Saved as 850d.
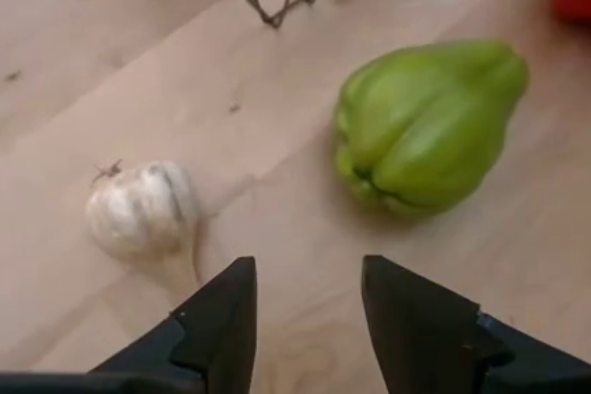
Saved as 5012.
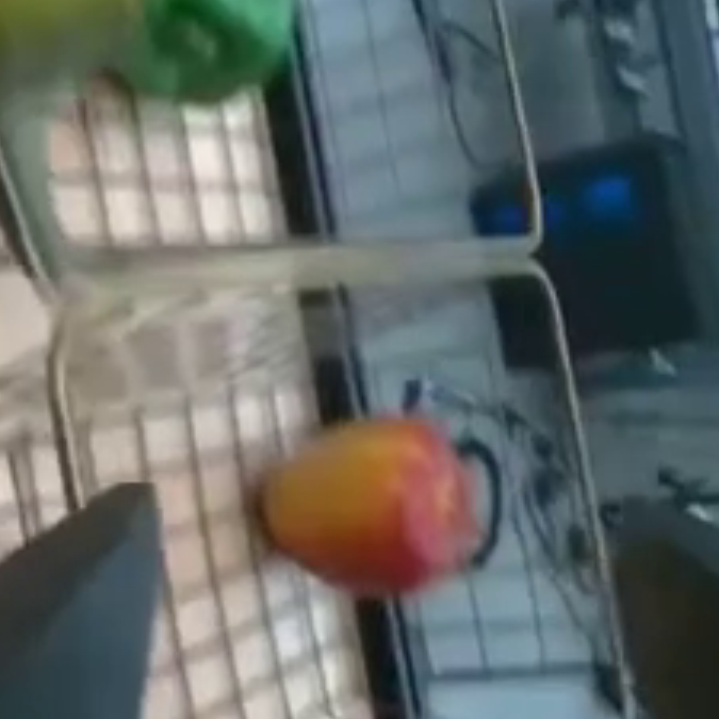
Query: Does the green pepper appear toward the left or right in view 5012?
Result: Left.
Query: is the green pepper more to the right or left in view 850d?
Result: Right.
